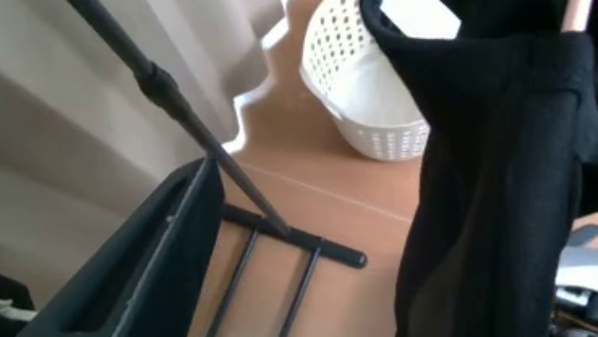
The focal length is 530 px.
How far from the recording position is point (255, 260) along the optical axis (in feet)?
4.451

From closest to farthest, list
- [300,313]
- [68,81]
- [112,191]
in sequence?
[68,81] < [112,191] < [300,313]

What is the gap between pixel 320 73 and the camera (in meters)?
1.265

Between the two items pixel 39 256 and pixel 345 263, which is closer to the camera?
pixel 39 256

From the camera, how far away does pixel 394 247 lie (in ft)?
4.199

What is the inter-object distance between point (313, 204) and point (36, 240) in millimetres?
662

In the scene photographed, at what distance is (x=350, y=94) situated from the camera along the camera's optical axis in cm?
139.6

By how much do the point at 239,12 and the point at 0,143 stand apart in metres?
0.544

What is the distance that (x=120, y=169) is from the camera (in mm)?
998

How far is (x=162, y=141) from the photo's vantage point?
1.073m

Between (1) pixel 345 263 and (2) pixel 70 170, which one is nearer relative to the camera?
(2) pixel 70 170

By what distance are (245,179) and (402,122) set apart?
0.610m

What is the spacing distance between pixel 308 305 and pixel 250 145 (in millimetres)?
464

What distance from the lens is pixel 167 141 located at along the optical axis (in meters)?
1.091

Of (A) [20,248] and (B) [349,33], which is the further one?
(B) [349,33]

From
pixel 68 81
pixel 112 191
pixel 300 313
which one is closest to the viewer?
pixel 68 81

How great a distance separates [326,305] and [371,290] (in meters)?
0.116

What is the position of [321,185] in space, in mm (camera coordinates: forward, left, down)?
(1385, -62, 44)

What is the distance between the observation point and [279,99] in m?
1.502

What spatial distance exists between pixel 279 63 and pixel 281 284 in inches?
24.64

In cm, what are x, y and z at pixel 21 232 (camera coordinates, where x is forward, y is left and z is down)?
(84.2, 40.3, 9.6)

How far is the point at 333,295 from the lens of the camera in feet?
4.196

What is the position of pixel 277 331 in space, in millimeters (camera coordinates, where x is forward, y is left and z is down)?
(1281, 49, 394)
